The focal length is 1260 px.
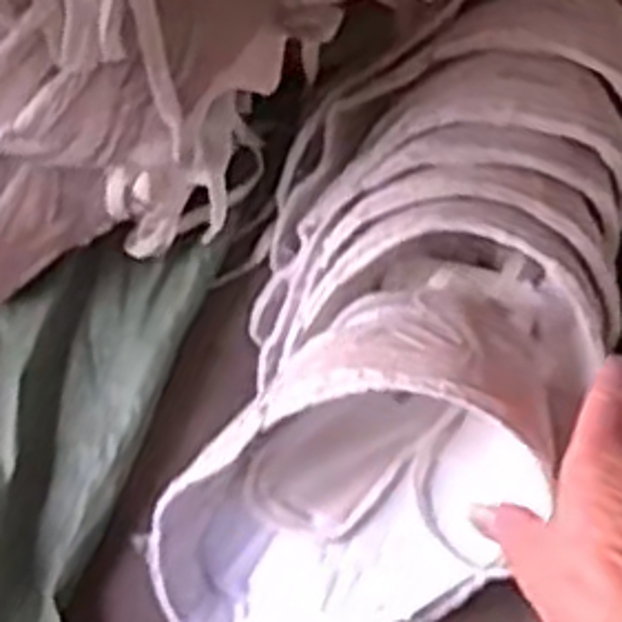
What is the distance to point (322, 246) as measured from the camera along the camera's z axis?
637mm

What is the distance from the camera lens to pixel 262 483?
0.67m

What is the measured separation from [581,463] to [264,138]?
29.4cm

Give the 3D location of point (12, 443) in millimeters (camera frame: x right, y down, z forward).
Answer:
(-165, 73, 701)

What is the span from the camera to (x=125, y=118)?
534mm

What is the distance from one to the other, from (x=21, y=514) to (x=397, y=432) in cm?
21.2

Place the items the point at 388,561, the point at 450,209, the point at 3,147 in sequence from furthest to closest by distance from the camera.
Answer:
the point at 388,561, the point at 450,209, the point at 3,147

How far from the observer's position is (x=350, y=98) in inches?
25.88

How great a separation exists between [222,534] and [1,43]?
0.29m

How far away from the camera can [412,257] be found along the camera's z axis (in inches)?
26.36

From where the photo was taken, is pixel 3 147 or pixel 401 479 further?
pixel 401 479

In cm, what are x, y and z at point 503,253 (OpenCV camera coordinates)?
(10.5, -3.1, 68.6)

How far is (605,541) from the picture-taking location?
0.48 metres

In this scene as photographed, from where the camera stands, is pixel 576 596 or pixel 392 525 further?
pixel 392 525

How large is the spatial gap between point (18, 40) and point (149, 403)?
0.826 feet

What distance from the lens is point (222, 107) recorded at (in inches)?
23.05

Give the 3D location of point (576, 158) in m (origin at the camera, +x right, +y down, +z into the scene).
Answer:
(0.132, -0.076, 0.623)

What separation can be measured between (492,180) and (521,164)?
0.02m

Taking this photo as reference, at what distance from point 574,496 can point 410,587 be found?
0.18 metres

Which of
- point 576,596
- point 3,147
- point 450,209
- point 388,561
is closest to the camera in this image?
point 576,596

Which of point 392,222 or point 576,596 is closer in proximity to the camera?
point 576,596

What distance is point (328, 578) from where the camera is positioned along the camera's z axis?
0.68m

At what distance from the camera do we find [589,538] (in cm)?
48.8
